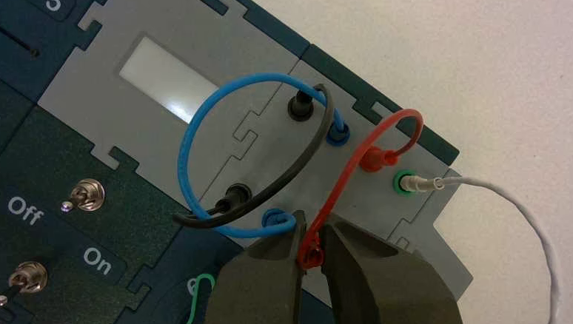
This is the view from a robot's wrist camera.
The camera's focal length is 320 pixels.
- the spot at pixel (511,152) or the spot at pixel (47,314) nearer camera: The spot at pixel (47,314)
- the spot at pixel (152,78) or the spot at pixel (537,115) nearer camera: The spot at pixel (152,78)
- d(the spot at pixel (113,28), the spot at pixel (198,313)): 152 mm
- depth at the spot at pixel (113,28): 168 mm
- range to the spot at pixel (198,313): 151 mm
